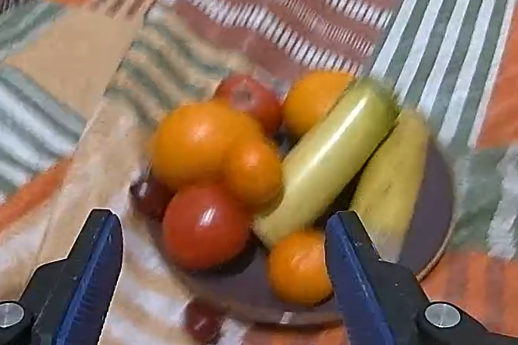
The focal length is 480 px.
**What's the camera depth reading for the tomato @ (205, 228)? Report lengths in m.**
0.234 meters

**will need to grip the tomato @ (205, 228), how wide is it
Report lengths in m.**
0.045 meters

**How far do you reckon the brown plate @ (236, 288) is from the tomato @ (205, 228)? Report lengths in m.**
0.038 meters

